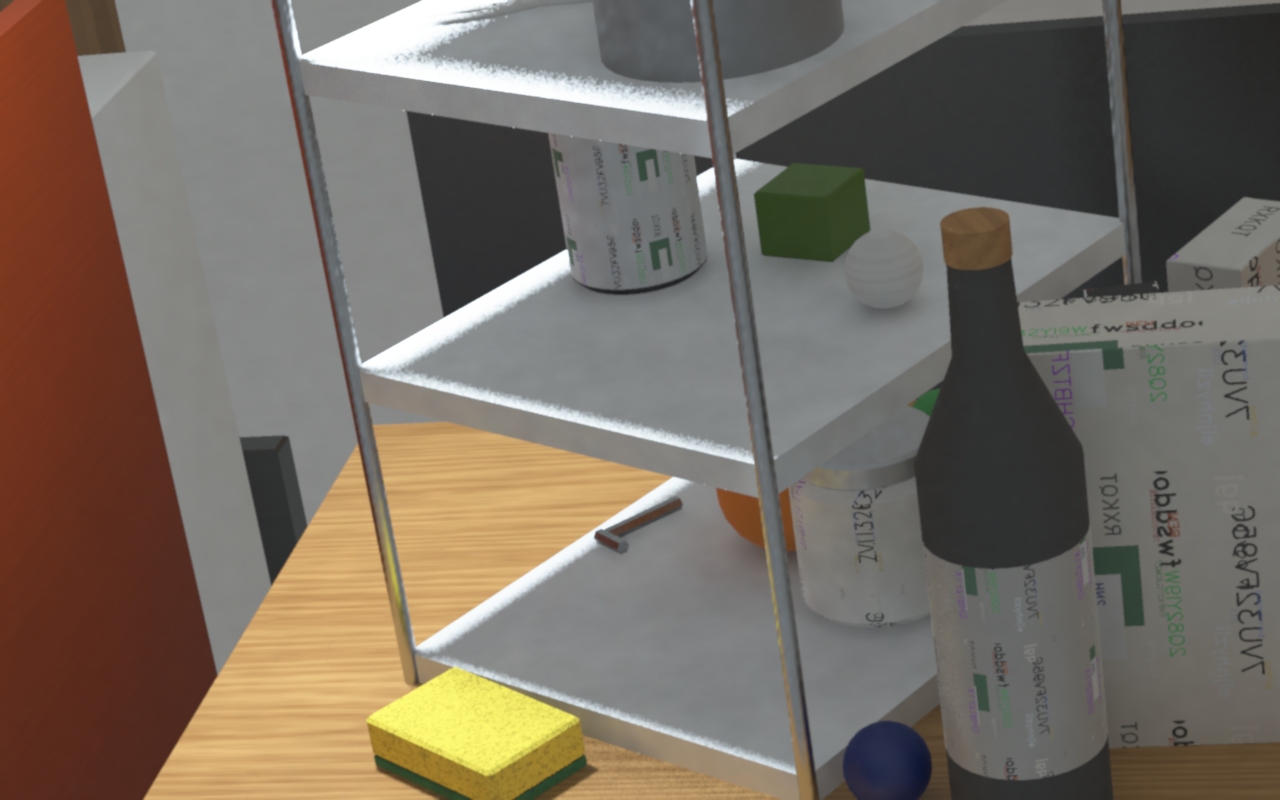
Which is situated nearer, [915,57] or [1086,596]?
[1086,596]

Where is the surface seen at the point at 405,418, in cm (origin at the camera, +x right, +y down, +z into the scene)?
(-30.0, 2.4, 384.4)

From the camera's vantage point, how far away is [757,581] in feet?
5.353

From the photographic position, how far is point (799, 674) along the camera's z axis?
141.7 cm

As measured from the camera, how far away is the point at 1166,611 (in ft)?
4.675

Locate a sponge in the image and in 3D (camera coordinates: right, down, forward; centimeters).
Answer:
[476,740], at (-8.1, 17.0, 149.7)

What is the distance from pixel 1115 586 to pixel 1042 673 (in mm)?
91

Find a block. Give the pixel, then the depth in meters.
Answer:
(812, 212), 1.578 meters

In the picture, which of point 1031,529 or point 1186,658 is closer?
point 1031,529

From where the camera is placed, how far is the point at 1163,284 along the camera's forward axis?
2.035m

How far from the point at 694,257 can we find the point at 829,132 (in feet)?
1.534

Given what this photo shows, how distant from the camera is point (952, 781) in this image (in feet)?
4.619

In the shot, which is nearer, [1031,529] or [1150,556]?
[1031,529]

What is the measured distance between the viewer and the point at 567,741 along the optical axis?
4.925ft

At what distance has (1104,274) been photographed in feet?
6.693

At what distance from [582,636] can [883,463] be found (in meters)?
0.196

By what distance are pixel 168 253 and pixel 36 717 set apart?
1125mm

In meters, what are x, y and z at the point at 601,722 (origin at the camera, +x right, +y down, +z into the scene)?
(-0.020, 0.164, 1.530)

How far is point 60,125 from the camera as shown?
1.842 metres
